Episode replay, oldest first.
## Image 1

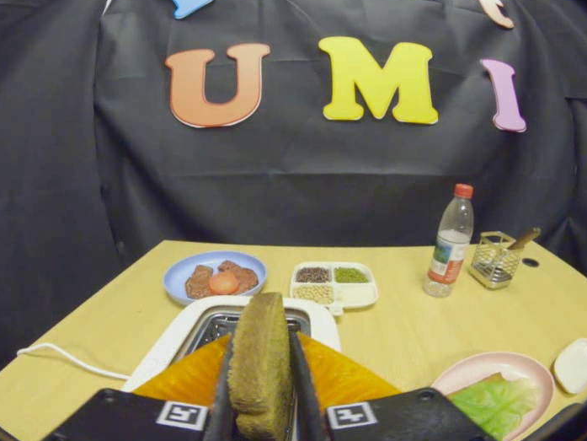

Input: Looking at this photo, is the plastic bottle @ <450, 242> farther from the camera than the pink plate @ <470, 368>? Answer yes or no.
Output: Yes
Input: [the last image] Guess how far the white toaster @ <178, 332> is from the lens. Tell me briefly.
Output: I'd say 163 mm.
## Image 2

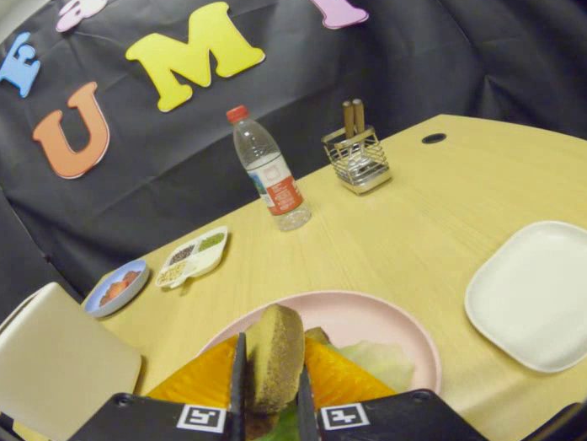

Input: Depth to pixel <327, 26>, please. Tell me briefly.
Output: Roughly 621 mm.
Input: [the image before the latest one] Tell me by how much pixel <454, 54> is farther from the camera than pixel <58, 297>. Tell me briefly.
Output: 85 mm behind.
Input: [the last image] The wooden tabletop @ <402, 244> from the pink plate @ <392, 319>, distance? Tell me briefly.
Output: My estimate is 139 mm.
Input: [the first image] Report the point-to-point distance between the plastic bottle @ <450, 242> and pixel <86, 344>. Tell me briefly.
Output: Close to 639 mm.
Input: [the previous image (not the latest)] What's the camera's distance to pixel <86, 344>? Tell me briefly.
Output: Roughly 285 mm from the viewpoint.
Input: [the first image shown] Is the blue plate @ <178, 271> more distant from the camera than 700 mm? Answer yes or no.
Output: No
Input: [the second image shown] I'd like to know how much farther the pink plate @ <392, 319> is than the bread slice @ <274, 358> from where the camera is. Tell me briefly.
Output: I'd say 76 mm.
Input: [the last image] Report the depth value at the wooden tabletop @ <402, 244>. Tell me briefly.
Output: It's roughly 296 mm from the lens.
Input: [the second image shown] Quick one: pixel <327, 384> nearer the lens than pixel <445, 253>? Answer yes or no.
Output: Yes
